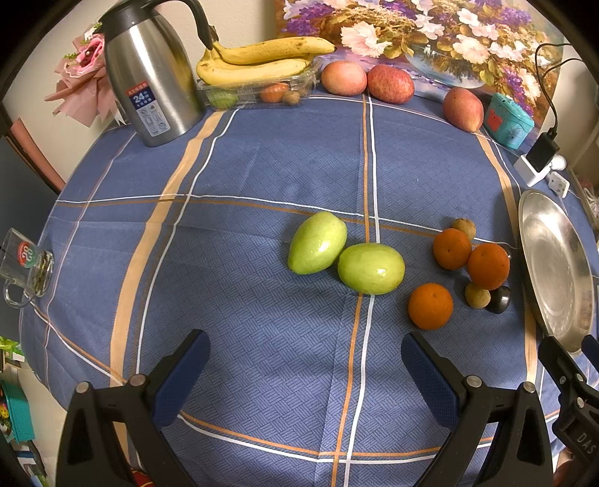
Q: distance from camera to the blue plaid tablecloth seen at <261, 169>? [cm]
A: Approx. 23.7 cm.
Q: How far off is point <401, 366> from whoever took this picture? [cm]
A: Approx. 15.8 cm.
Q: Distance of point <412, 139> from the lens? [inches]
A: Approx. 9.9 in.
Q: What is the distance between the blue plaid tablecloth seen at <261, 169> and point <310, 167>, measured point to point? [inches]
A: Approx. 2.1 in.
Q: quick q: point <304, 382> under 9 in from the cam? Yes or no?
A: Yes.
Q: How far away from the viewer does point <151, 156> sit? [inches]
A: Approx. 10.7 in.
